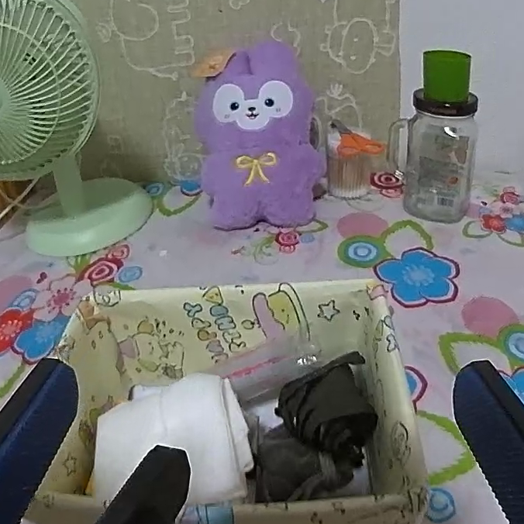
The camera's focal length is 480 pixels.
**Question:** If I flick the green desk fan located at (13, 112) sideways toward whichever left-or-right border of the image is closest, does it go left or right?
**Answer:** Left

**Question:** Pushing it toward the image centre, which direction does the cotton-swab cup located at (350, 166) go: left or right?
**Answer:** Left

